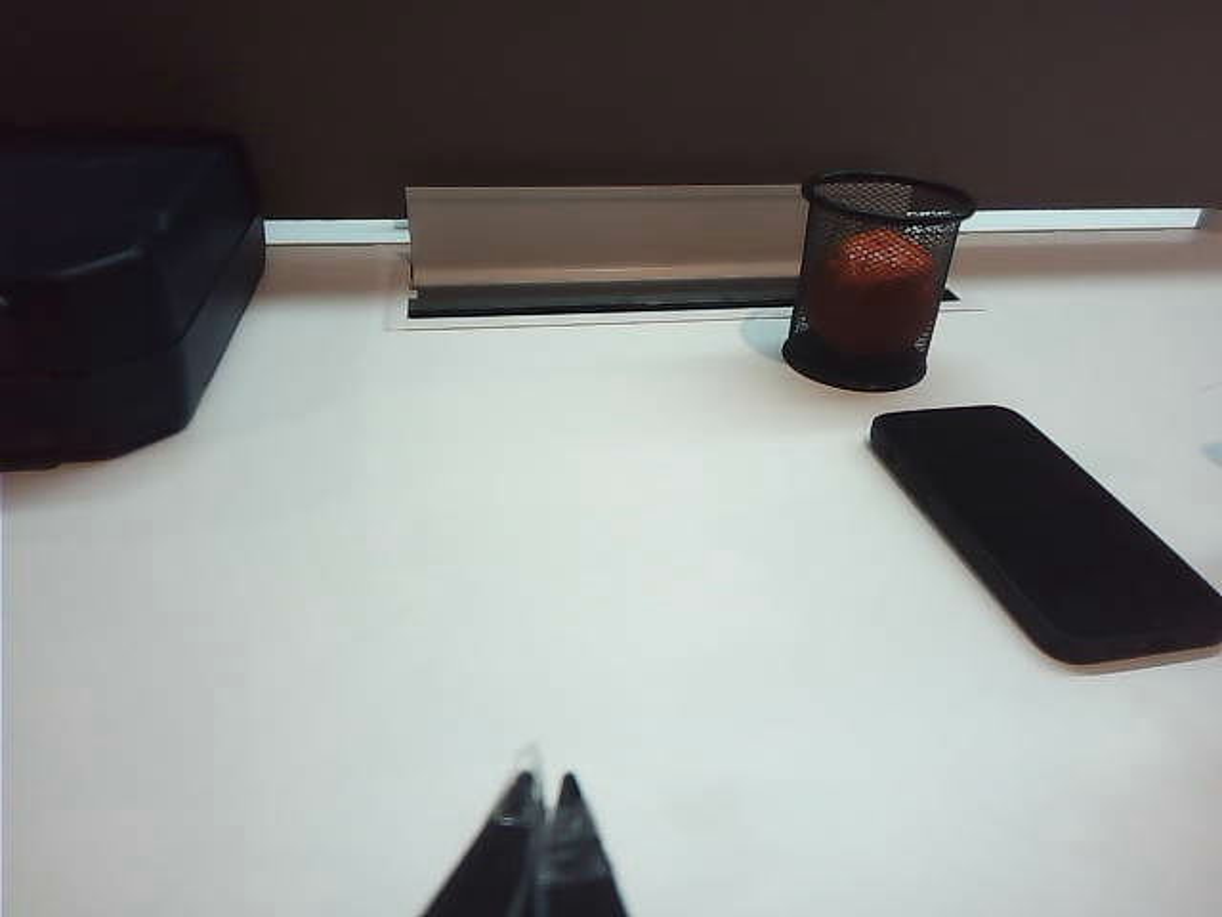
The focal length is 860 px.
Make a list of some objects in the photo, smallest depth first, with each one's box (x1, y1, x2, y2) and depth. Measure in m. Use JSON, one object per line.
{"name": "black case", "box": [871, 407, 1222, 663], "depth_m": 0.330}
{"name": "black case", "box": [0, 132, 263, 470], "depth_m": 0.354}
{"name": "black mesh cup", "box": [783, 172, 976, 392], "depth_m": 0.436}
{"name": "orange ball", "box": [806, 229, 939, 357], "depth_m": 0.444}

